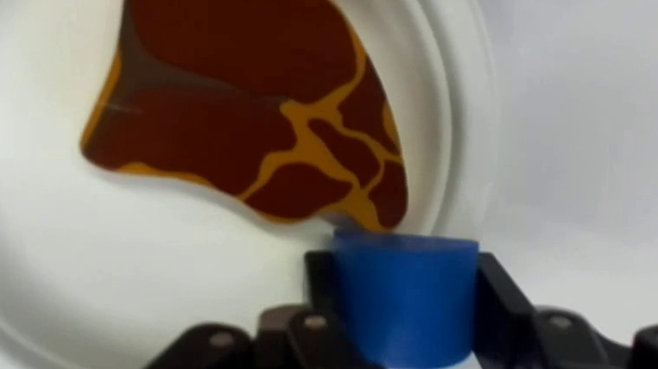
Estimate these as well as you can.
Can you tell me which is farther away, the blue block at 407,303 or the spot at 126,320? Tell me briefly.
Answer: Probably the spot at 126,320.
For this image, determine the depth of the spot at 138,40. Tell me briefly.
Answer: About 16.2 centimeters.
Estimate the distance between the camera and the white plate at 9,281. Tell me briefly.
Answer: That's 17.2 centimeters.
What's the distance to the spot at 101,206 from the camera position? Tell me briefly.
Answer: Estimated at 17.0 centimeters.
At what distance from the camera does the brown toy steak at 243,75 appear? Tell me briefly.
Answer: I'd say 16.4 centimeters.
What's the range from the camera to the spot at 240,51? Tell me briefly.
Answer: Looks like 16.3 centimeters.
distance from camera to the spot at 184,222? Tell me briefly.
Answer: 17.1 centimeters, roughly.
